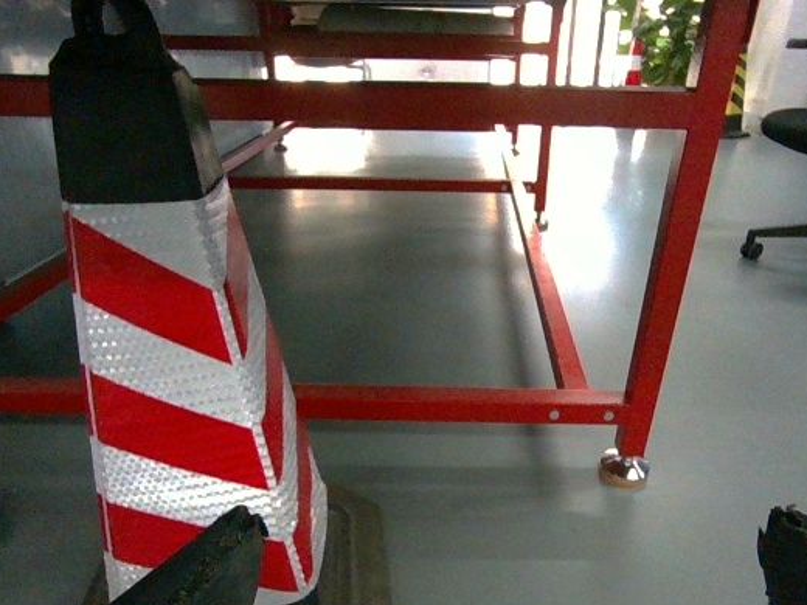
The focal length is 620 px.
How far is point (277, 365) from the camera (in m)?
0.651
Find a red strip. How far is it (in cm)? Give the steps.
Pixel: (120, 280)
Endpoints: (133, 324), (163, 268)
Span in the image = √((163 - 133)² + (324 - 268)²) = 64 px
Real span ≈ 5.4 cm
Depth = focal length × real span / span in the image = 620 × 5.4 / 64 = 52.3 cm
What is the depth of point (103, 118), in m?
0.448
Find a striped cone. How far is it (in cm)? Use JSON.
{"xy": [199, 435], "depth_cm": 55.5}
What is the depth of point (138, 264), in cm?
48.9
